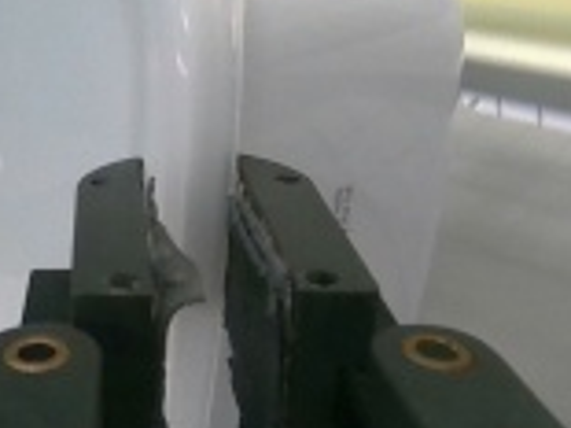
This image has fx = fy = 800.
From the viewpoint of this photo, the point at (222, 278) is 110 millimeters away.
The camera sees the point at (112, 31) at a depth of 123 millimeters.
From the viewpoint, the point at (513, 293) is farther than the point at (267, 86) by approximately 282 millimeters.
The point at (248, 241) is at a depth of 93 millimeters.
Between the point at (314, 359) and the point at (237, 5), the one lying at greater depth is the point at (237, 5).
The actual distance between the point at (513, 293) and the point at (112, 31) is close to 319 millimeters.
